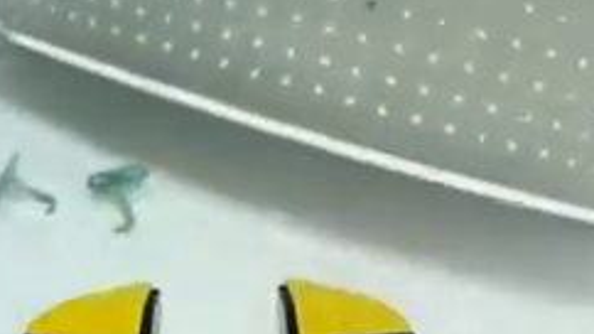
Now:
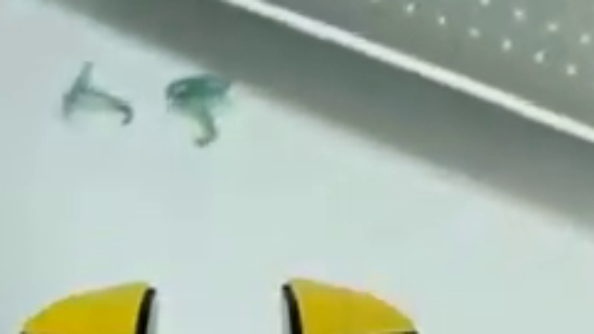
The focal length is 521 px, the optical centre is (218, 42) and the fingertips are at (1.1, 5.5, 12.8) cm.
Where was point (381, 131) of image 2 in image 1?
[297, 209]
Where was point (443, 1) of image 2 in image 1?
[349, 82]
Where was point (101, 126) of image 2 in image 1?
[27, 215]
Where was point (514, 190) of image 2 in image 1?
[434, 256]
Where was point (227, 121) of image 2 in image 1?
[145, 208]
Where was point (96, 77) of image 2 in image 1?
[22, 167]
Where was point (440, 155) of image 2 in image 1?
[357, 229]
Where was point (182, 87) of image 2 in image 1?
[102, 178]
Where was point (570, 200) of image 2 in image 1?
[491, 259]
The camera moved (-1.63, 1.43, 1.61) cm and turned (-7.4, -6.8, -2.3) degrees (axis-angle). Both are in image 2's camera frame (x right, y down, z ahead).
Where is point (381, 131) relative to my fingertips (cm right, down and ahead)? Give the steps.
In image 1: (297, 209)
Lens distortion: too large to triangulate
Depth by eye: about 32.2 cm
Right of the camera: about 10.5 cm
Down from the camera: about 5.7 cm
Offset = (right, down, depth) - fingertips = (10.5, 5.7, 32.2) - (1.1, 5.5, 12.8) = (9.4, 0.2, 19.4) cm
Would closing now pinch that exact spot? no
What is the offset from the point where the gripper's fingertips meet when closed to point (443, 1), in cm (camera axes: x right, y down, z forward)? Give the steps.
In image 1: (349, 82)
Lens distortion: too large to triangulate
Depth by eye: about 33.4 cm
Right of the camera: about 15.4 cm
Down from the camera: about -2.8 cm
Offset = (right, down, depth) - fingertips = (15.4, -2.8, 33.4) - (1.1, 5.5, 12.8) = (14.3, -8.3, 20.6) cm
Would closing now pinch that exact spot? no
